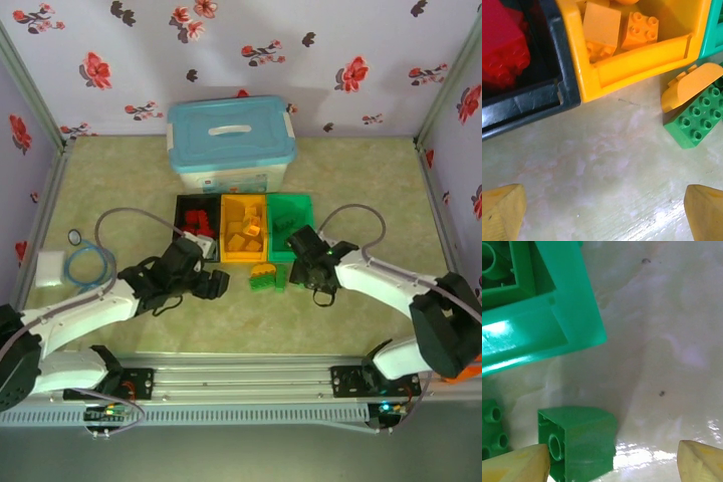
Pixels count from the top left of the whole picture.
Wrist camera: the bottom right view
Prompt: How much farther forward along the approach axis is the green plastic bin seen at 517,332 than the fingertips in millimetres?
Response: 7 mm

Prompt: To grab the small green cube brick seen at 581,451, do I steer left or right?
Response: left

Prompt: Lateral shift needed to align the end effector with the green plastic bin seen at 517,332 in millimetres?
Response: left by 36 mm

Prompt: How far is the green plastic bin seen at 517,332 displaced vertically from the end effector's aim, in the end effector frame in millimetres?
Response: up by 52 mm

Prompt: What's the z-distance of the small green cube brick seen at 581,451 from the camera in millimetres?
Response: 97 mm

